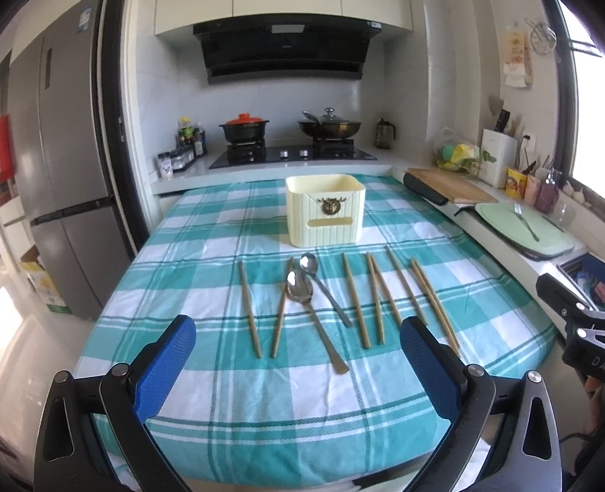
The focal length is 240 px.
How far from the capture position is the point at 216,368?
279 millimetres

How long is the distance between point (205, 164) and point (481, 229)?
3.724 ft

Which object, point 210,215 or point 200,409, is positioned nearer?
point 200,409

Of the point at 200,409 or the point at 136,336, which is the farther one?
the point at 136,336

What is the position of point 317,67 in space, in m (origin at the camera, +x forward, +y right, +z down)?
(1.103, 0.091, -0.996)

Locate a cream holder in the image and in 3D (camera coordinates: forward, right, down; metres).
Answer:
(325, 212), at (0.491, 0.046, -0.068)

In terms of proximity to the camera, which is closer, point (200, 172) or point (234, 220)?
point (234, 220)

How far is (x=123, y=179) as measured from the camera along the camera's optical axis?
2.461 feet

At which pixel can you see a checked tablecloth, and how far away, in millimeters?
(219, 402), 237 millimeters

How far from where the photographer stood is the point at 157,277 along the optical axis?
0.442m

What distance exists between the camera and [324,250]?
520 mm

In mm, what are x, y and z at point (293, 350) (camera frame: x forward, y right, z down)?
(310, -12, 142)

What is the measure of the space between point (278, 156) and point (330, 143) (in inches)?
10.37

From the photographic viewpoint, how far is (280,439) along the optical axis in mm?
201

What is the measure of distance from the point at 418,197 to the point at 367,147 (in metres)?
0.677

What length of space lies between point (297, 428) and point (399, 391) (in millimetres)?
130

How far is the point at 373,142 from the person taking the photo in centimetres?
144.3

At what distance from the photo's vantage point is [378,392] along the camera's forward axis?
9.70 inches

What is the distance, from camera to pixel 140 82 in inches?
25.82
